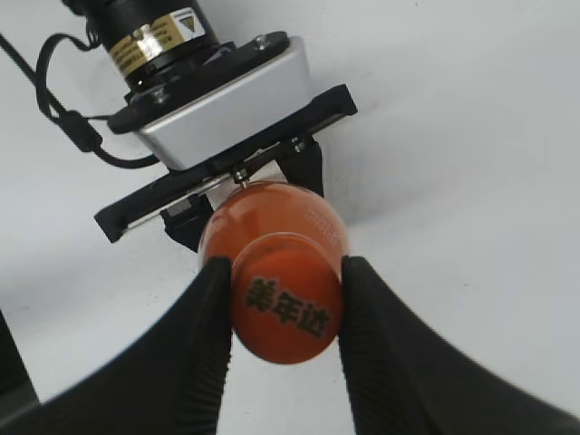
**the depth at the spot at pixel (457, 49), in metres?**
Looks like 0.360 metres.

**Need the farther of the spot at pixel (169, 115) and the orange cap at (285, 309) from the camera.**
I'd go with the spot at pixel (169, 115).

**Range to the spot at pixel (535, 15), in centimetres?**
Close to 36.4 centimetres.

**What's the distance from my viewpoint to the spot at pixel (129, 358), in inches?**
About 2.9 inches from the camera.

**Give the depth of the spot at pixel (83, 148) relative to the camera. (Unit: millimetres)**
About 293 millimetres from the camera.

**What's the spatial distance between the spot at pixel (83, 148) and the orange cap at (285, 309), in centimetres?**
Roughly 23.4 centimetres.

